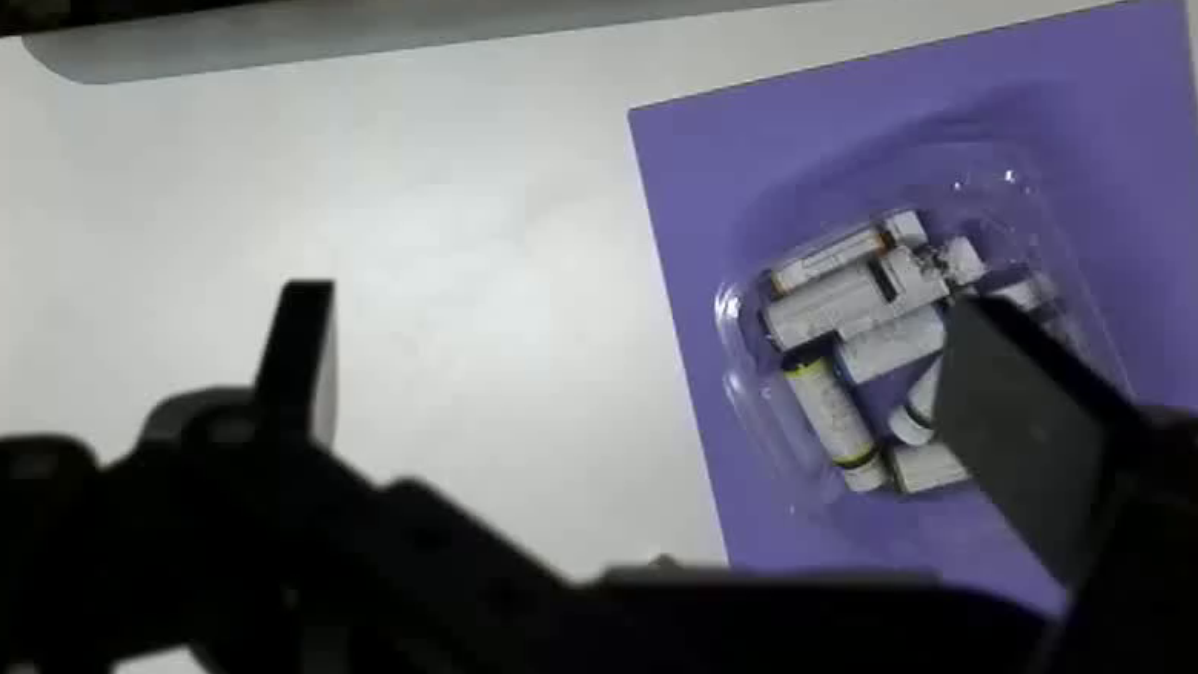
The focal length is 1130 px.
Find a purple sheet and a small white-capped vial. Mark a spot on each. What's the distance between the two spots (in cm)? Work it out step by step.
Purple sheet: at (1098, 63), depth: about 54.1 cm
Small white-capped vial: at (894, 232), depth: about 55.6 cm
Offset in the image plane: about 12.3 cm
Depth offset = 55.6 - 54.1 = 1.5 cm
Straight-line distance = sqrt(offset in the image plane^2 + depth offset^2) = sqrt(12.3^2 + 1.5^2) = 12.4 cm
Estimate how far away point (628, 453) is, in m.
0.642
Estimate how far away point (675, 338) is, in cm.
62.0
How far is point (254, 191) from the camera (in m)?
0.664
